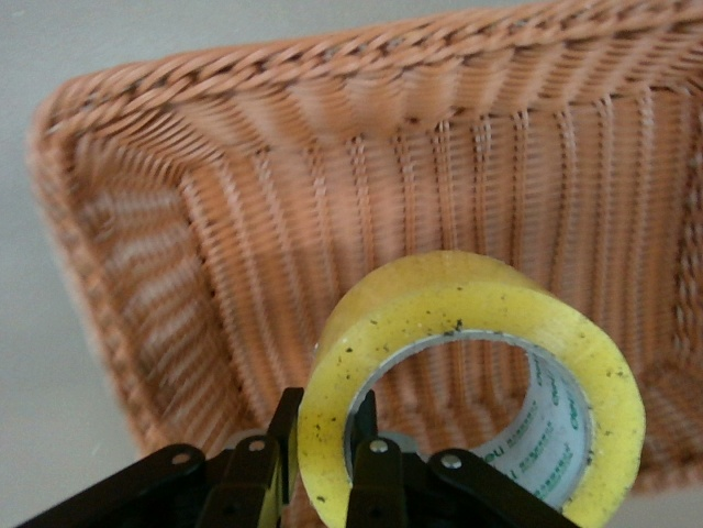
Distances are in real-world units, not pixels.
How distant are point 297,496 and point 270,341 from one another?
88 millimetres

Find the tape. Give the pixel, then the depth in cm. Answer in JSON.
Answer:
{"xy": [439, 297], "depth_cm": 12.6}

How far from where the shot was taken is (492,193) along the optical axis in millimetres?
230

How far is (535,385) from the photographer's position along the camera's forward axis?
18.2 centimetres

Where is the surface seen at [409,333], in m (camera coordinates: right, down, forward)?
(0.016, 0.020, 0.129)

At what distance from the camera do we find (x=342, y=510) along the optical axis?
0.469 feet

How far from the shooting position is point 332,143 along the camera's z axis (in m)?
0.215

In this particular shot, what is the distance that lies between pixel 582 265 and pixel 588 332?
5.37 inches

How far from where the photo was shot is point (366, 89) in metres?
0.175

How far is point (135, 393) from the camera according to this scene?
19.0 centimetres

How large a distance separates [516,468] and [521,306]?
0.281ft

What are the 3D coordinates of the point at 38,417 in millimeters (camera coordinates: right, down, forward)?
(-191, 90, 255)

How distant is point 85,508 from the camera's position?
0.303ft

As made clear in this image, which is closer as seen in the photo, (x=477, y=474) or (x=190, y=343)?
(x=477, y=474)

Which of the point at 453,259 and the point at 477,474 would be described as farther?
the point at 453,259

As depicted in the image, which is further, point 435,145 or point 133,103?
point 435,145

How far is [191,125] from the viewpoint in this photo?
0.179 m

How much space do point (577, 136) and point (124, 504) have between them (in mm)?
245
